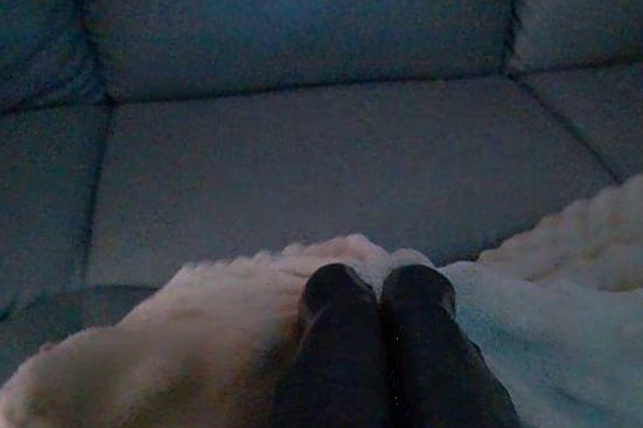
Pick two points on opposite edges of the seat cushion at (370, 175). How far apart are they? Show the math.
Physical size ≈ 49.4 cm
Edges: (98, 196), (595, 159)
Size in the image = √((595 - 98)² + (196 - 159)²) = 498 px
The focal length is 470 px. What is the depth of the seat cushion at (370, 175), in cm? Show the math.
Distance = focal length · physical size / size in the image = 470 · 49.4 / 498 = 46.6 cm
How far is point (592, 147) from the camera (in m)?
0.503
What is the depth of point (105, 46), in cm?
51.3
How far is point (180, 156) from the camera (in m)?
0.471
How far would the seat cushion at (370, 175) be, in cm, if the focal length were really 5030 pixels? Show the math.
Distance = focal length · physical size / size in the image = 5030 · 49.4 / 498 = 499.0 cm
